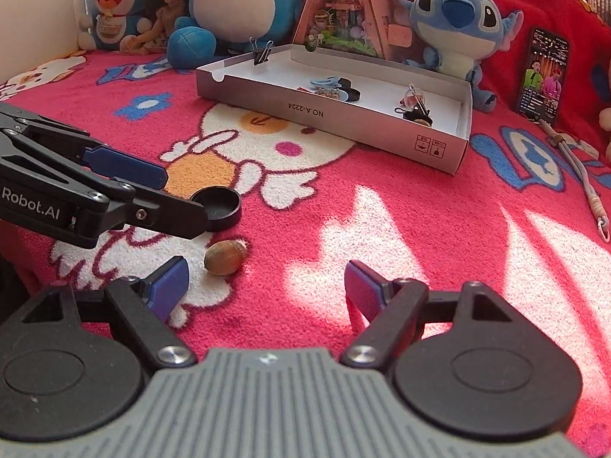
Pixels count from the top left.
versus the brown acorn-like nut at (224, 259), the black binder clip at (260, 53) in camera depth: farther
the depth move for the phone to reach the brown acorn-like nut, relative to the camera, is closer
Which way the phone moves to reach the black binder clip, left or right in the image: left.
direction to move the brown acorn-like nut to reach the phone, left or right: right
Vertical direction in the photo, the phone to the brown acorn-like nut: down.
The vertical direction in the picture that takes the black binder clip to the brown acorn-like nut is down.
